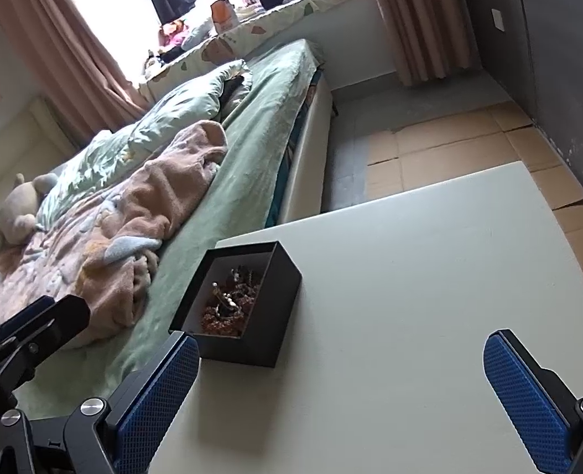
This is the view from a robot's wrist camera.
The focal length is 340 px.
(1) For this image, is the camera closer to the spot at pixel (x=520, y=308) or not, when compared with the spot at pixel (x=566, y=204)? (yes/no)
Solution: Yes
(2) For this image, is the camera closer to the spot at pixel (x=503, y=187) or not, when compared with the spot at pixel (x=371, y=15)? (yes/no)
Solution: Yes
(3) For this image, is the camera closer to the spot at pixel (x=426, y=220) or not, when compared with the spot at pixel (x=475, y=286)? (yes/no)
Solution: No
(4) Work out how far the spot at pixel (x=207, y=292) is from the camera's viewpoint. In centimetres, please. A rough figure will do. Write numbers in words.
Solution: Thirty-eight centimetres
